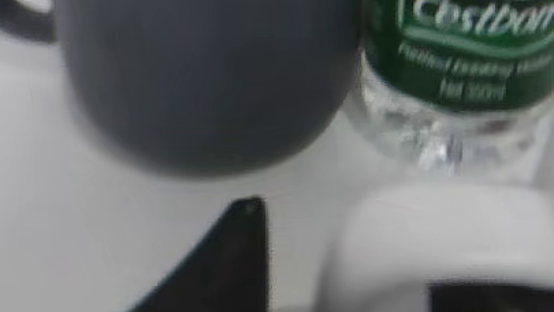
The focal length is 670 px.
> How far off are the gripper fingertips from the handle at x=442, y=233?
roughly 0.023m
